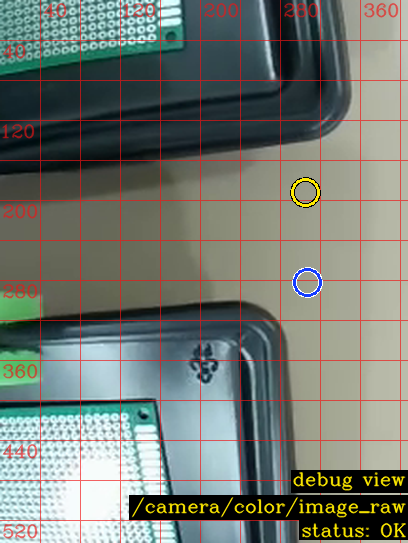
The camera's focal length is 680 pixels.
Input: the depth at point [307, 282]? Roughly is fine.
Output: 17 centimetres.
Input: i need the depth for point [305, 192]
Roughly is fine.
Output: 16 centimetres.
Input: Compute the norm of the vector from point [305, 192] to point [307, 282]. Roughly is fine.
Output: 2 centimetres.
